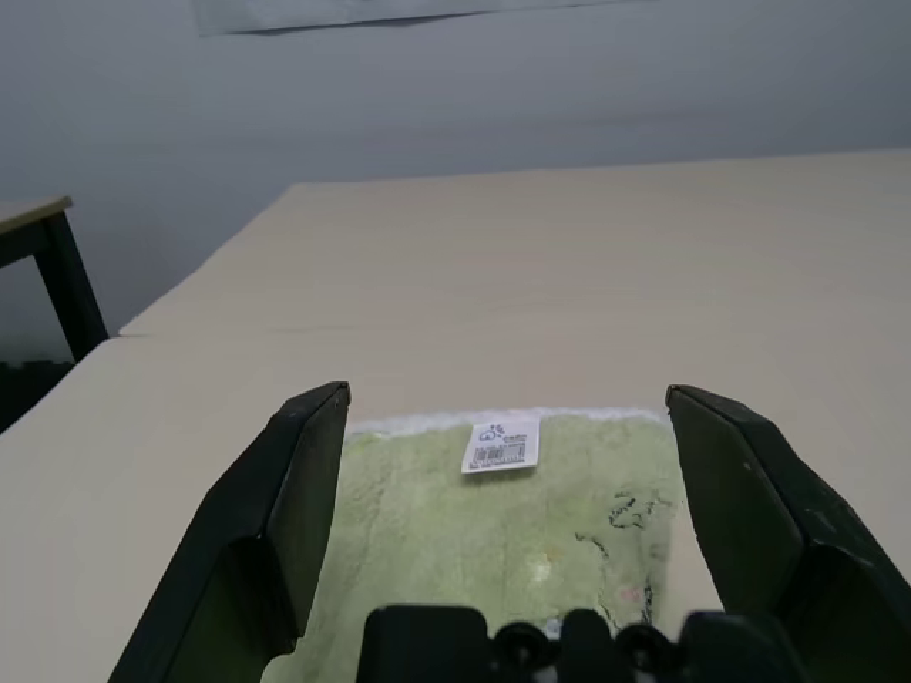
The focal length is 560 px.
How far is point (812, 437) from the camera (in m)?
0.268
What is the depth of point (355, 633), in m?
0.146
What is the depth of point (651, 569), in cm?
15.1
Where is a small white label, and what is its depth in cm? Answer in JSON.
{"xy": [501, 446], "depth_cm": 19.5}
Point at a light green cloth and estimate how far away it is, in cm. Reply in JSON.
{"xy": [513, 528], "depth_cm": 16.6}
